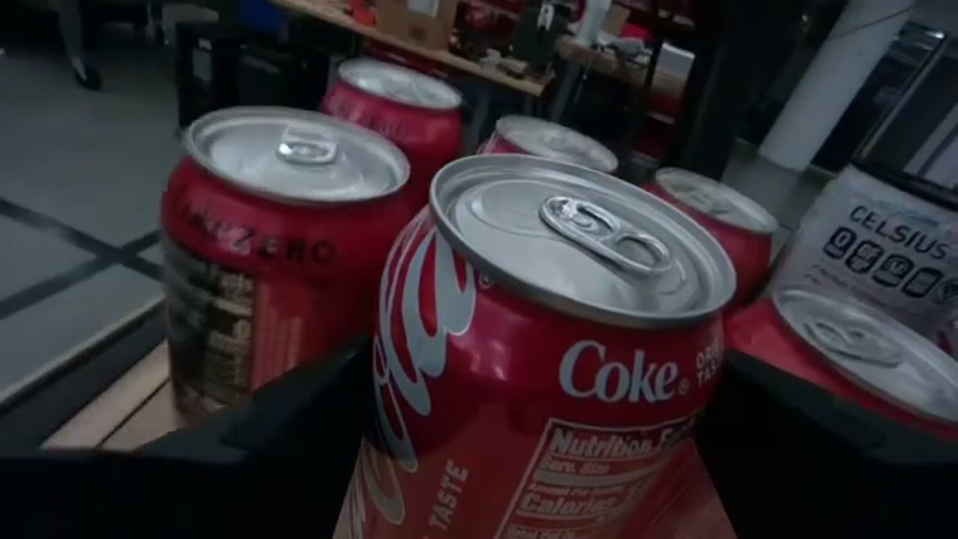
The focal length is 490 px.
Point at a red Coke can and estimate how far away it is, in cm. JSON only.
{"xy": [726, 211], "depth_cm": 20.1}
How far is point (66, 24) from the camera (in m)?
2.508
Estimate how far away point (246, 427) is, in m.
0.064
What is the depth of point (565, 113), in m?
2.191
